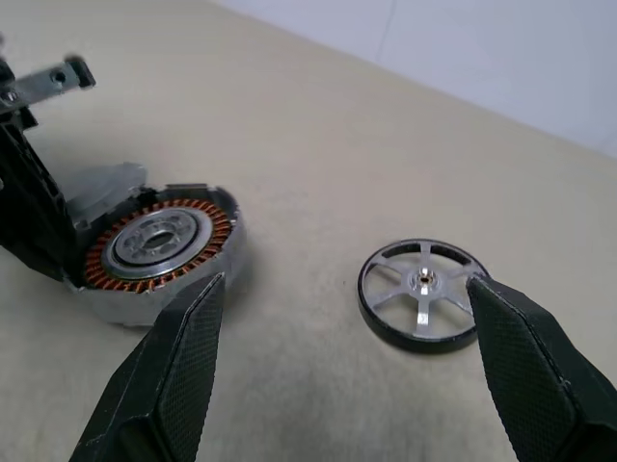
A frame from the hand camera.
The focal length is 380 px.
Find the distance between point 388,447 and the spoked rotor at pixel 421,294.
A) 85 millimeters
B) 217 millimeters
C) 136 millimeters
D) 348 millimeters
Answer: A
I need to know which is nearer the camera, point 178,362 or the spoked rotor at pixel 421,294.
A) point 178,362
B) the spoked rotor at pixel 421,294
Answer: A
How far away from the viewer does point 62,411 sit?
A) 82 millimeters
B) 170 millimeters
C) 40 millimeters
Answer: B
